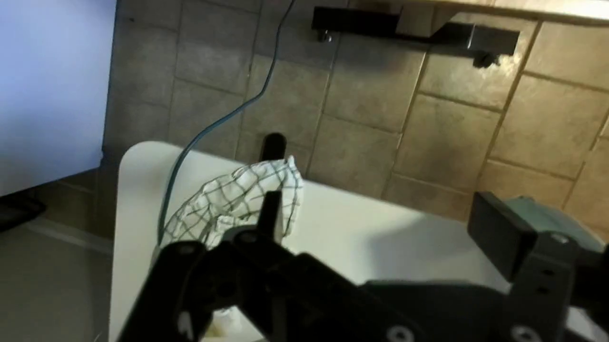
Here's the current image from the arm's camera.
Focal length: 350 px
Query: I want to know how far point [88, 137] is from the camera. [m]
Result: roughly 1.37m
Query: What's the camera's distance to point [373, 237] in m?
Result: roughly 0.63m
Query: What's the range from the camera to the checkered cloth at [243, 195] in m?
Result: roughly 0.64m
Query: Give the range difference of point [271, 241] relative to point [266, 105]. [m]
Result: roughly -1.25m
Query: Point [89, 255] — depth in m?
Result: roughly 1.51m
